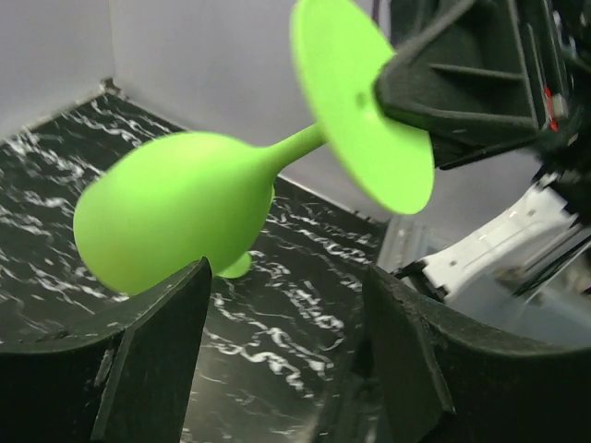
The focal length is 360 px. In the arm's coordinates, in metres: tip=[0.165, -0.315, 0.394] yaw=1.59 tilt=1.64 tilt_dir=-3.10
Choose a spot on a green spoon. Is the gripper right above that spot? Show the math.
Green spoon: at (186, 197)
Where the gripper would land: (284, 269)
Gap right in the image ≈ -0.045 m
Gap up in the image ≈ 0.029 m
Image right, in the arm's axes = (cos(yaw), sin(yaw)) = (cos(1.59), sin(1.59)) = (-0.019, 1.000)
Image up, in the arm's axes = (-sin(yaw), cos(yaw)) = (-1.000, -0.019)
Move = gap right × image right + gap up × image up = -0.045 × (-0.019, 1.000) + 0.029 × (-1.000, -0.019) = (-0.028, -0.046) m
Goal = tip + move = (0.165, -0.315) + (-0.028, -0.046) = (0.137, -0.361) m
Length of the move = √((-0.028)² + (-0.046)²) = 0.054 m
Lined up (within 0.02 m)? 0.054 ≥ 0.02, so no
